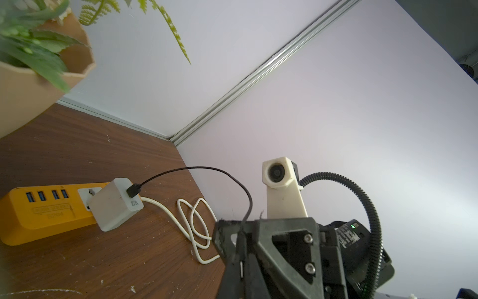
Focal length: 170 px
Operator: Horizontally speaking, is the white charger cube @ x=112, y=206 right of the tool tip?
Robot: no
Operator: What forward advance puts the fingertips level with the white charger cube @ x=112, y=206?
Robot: 11.3 centimetres
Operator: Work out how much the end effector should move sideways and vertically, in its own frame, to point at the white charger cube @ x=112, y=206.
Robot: 17.0 centimetres to the left, 6.1 centimetres down
